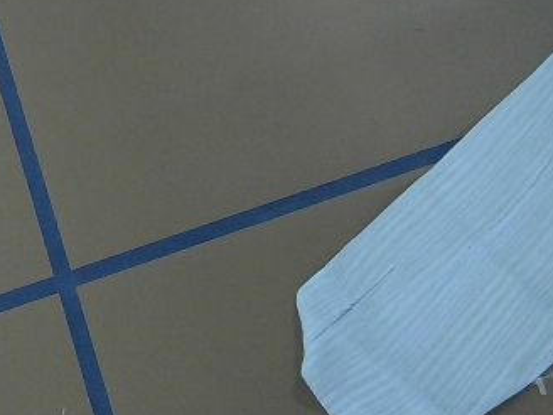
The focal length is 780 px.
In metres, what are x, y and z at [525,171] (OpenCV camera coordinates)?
(0.148, -0.022, 0.483)

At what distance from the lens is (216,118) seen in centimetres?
47.7

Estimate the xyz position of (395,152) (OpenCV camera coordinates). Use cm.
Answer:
(7.2, -3.3, 48.1)

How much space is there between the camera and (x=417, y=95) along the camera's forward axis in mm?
492

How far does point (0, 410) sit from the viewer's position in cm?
42.2

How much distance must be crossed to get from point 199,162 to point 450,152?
151mm

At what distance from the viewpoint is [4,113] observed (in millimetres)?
466

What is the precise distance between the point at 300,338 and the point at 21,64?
0.238 metres

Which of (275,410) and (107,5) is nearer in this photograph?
(275,410)

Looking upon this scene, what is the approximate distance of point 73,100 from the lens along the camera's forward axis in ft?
1.547

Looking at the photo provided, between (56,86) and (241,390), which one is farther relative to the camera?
(56,86)

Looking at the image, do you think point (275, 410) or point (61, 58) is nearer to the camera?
point (275, 410)

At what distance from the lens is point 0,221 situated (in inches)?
17.66

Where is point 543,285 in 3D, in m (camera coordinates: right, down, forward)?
(0.151, 0.044, 0.464)

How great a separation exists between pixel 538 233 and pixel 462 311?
0.066 metres

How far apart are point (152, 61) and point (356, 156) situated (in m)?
0.139

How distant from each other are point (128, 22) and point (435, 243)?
0.763 ft

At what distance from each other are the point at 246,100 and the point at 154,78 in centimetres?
5.9

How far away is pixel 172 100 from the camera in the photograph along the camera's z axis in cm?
47.7

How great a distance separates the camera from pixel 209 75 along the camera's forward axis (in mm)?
484

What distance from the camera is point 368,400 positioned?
43.7 cm
